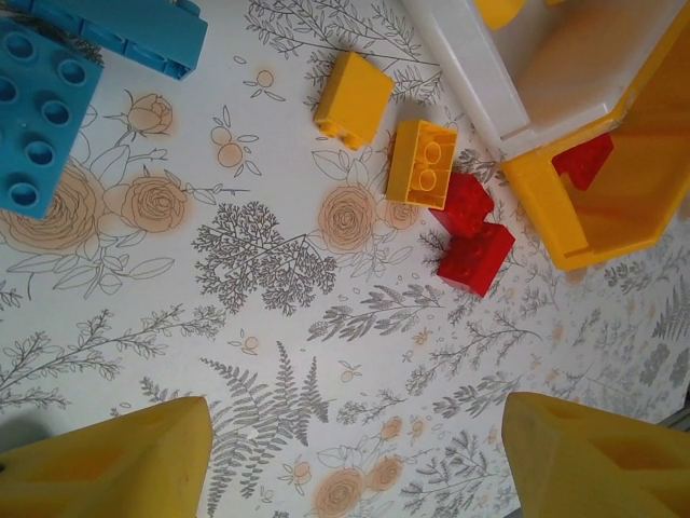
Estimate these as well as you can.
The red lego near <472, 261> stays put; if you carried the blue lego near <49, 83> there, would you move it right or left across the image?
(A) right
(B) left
A
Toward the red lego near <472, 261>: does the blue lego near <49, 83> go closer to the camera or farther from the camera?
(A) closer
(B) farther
B
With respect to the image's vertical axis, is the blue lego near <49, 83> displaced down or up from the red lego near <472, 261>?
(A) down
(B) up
B
